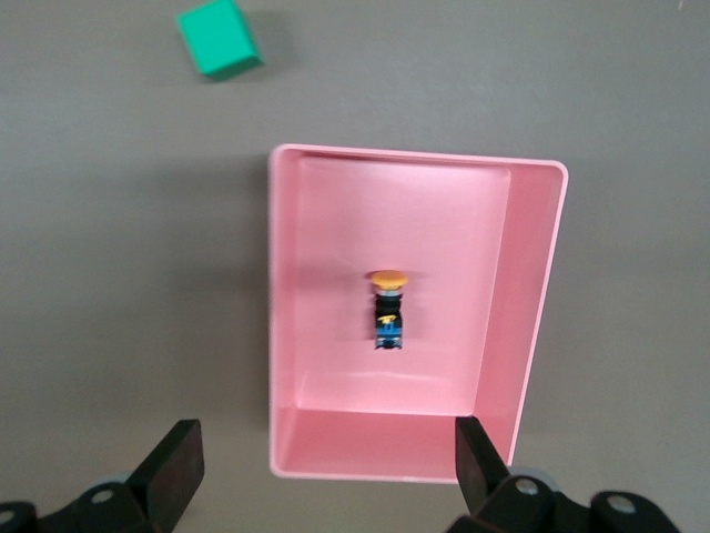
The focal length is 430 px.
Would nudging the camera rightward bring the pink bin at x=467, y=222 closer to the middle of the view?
Yes.
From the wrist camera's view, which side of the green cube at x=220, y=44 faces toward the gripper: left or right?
Right.
